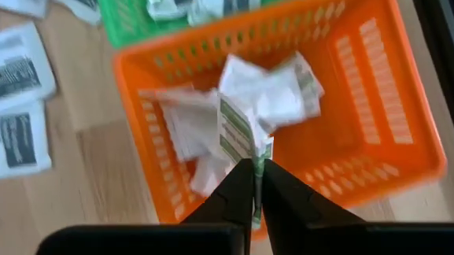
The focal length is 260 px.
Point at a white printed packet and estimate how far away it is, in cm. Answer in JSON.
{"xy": [13, 155], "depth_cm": 18.1}
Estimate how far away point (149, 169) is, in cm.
13.0
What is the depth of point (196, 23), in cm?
18.5
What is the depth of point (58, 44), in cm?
18.6
